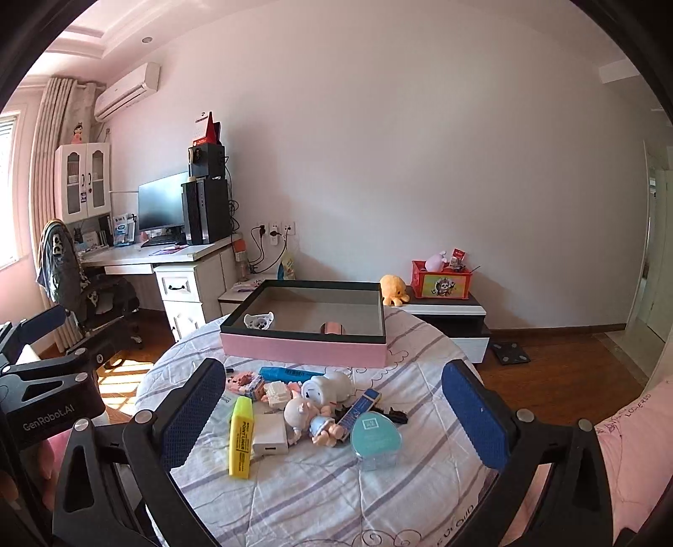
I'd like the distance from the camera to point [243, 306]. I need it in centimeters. 49.9 cm
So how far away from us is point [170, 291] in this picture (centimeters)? 119.9 cm
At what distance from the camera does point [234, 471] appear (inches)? 8.1 in
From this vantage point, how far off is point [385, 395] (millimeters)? 333 mm
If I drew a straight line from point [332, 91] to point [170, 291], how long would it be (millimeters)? 1485 mm
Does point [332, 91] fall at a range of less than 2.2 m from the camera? yes
